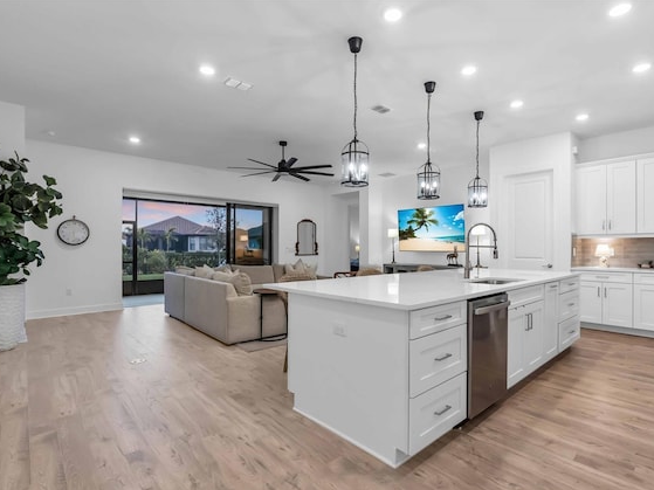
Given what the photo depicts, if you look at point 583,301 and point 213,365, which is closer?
point 213,365

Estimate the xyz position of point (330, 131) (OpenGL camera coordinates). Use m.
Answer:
(0.05, 1.63, -5.22)

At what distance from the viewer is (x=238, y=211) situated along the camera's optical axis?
856 centimetres

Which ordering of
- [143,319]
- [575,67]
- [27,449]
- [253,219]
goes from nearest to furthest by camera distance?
[27,449] < [575,67] < [143,319] < [253,219]

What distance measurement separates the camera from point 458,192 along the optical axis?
7320 mm

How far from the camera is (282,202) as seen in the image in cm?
897

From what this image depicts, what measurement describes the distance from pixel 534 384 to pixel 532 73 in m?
2.83

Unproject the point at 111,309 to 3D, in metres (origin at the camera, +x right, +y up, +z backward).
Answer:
(-3.81, -1.14, -6.55)

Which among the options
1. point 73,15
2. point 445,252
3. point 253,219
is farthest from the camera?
point 253,219

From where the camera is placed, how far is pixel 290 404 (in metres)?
2.66

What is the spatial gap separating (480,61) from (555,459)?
9.99ft

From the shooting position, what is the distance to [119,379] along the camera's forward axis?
320 cm

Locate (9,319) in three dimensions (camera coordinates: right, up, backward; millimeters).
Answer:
(-3480, -824, -4100)

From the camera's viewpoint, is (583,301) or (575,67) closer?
(575,67)

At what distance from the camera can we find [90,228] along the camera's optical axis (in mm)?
6313

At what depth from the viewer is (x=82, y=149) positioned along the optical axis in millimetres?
6232

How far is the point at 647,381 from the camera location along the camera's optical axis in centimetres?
305

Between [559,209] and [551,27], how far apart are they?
3.16 meters

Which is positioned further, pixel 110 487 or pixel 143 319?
pixel 143 319

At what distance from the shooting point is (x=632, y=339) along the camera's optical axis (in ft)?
14.6

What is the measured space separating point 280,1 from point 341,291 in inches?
77.3

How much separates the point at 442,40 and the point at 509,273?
2402mm

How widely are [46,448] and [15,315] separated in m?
2.79
